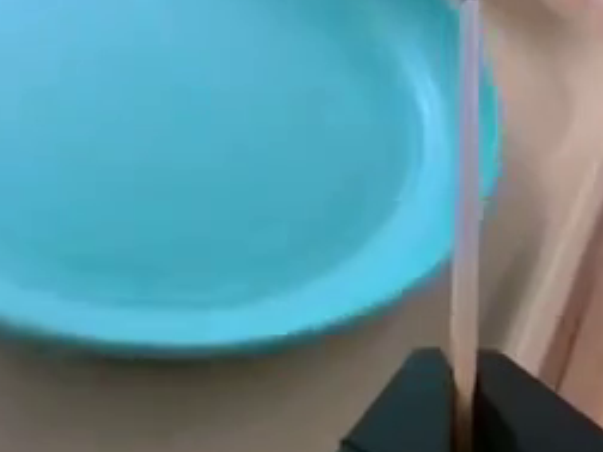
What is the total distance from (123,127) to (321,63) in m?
0.091

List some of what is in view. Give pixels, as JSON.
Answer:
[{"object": "spoon", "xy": [467, 226]}]

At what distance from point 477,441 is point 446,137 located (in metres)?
0.230

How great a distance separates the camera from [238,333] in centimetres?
20.2

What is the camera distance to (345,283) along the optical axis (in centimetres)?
24.5

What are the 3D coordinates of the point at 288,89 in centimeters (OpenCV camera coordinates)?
(-0.4, -5.3, 30.9)

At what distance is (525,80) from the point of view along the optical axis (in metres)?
0.369

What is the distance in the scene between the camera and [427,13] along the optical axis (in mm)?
335

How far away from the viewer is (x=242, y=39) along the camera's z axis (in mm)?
318

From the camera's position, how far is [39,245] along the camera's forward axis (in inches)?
9.09

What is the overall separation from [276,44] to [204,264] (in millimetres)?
115

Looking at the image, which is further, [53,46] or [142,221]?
[53,46]

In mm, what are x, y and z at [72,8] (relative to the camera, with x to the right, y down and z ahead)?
(-82, -79, 299)

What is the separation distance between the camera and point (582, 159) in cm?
32.8

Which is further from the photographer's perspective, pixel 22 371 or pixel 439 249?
pixel 439 249

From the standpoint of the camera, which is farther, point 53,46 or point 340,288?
point 53,46

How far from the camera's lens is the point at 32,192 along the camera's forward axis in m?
0.243

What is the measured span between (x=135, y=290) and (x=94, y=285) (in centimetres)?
1.1
